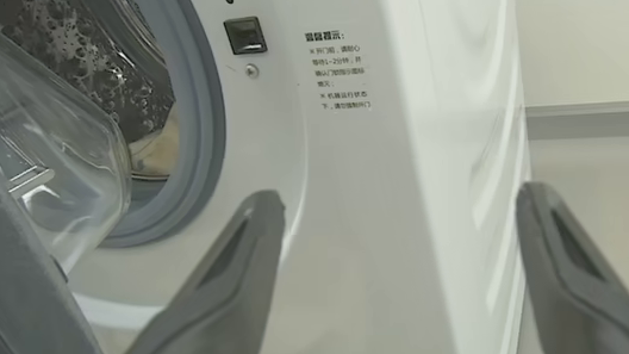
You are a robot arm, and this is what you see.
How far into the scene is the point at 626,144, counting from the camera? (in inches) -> Approx. 36.8 inches.
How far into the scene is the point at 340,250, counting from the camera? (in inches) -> Approx. 15.8 inches.
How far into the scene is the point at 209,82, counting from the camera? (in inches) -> Approx. 15.0 inches.
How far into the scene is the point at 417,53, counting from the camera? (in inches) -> Approx. 12.9 inches.
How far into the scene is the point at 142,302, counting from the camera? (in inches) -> Approx. 21.8 inches.
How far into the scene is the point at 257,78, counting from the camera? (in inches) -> Approx. 14.3 inches.
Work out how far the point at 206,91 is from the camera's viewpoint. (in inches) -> Approx. 15.1 inches.
